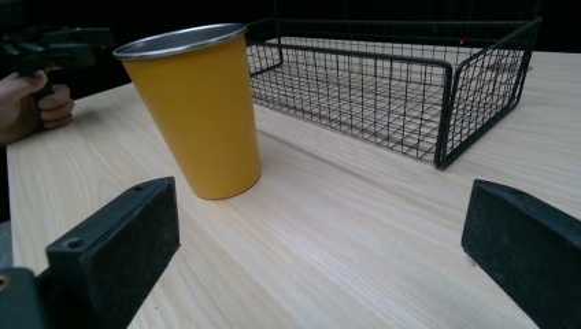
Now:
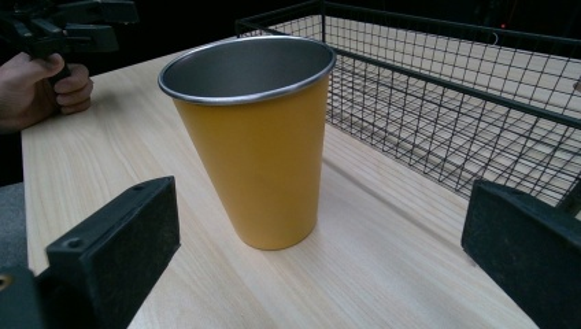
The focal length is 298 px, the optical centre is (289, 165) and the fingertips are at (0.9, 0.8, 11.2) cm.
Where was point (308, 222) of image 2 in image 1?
[251, 174]
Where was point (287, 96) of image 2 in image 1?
[209, 48]
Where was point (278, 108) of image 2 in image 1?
[204, 61]
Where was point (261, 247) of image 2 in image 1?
[210, 197]
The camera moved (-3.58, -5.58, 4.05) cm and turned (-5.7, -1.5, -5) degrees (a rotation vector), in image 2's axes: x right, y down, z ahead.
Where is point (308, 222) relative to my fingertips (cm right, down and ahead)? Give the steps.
Same point in image 1: (251, 174)
Lens distortion: small
With the camera's turn undone = (251, 174) rotated by (5.7, 1.5, 5) degrees = (259, 141)
Shift in y = 141 - 222 = -81 px
Pixels from centre = 141 - 165 = -24 px
Depth = (focal length × move down - pixels from centre × move ahead) / shift = (298 × (-5.58) - (-24) × 4.05) / (-81) = (-1662.84 - (-97.2)) / (-81) = -1565.64 / (-81) = 19.3 cm
Right of the camera = (x - centre x) × depth / focal length = (308 - 289) × 19.3 / 298 = 1.2 cm
Down from the camera = (y - centre y) × depth / focal length = (222 - 165) × 19.3 / 298 = 3.7 cm
Offset = (right, down, depth) - fingertips = (1.2, 3.7, 19.3) - (0.9, 0.8, 11.2) = (0.3, 2.9, 8.1) cm
If I closed now, would that point be between the fingertips? no
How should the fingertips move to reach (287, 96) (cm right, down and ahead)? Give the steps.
Same point in image 1: (209, 48)
Lens distortion: small
With the camera's turn undone = (209, 48) rotated by (5.7, 1.5, 5) degrees = (226, 7)
Shift in y = 7 - 96 = -89 px
Pixels from centre = 7 - 165 = -158 px
Depth = (focal length × move down - pixels from centre × move ahead) / shift = (298 × (-5.58) - (-158) × 4.05) / (-89) = (-1662.84 - (-639.9)) / (-89) = -1022.94 / (-89) = 11.5 cm
Right of the camera = (x - centre x) × depth / focal length = (287 - 289) × 11.5 / 298 = -0.1 cm
Down from the camera = (y - centre y) × depth / focal length = (96 - 165) × 11.5 / 298 = -2.7 cm
Offset = (right, down, depth) - fingertips = (-0.1, -2.7, 11.5) - (0.9, 0.8, 11.2) = (-1.0, -3.5, 0.3) cm
If I closed now, would that point be between the fingertips? no
